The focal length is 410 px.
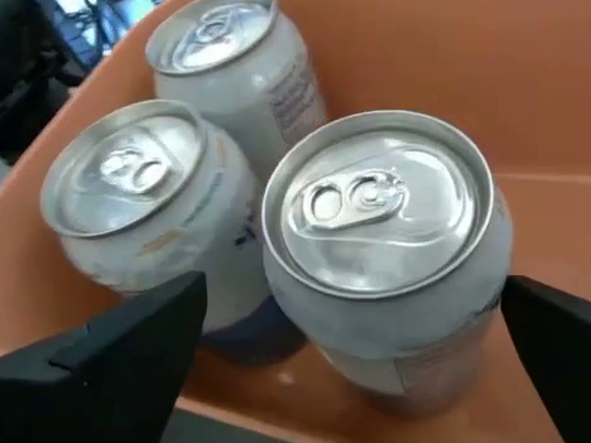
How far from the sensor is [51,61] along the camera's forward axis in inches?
9.30

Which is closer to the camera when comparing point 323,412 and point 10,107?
point 323,412

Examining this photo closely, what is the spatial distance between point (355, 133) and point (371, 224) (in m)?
0.031

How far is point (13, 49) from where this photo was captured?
0.725 ft

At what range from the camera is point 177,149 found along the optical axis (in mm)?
135

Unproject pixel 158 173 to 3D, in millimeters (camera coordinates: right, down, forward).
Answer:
(-42, -15, 130)

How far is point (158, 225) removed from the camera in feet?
0.403

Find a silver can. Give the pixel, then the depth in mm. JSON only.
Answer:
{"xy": [382, 250], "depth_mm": 95}

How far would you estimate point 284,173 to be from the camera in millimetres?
115

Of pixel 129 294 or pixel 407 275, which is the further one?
pixel 129 294

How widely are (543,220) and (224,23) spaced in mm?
189

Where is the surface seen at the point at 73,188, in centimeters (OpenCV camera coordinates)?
(-7.2, -1.1, 13.8)

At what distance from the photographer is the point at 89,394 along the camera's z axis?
63 mm

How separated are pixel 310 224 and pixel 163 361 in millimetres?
45

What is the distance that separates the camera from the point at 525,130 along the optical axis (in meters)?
0.217

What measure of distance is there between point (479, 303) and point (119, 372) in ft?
0.254

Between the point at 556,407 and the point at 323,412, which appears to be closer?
the point at 556,407

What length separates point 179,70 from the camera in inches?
6.38
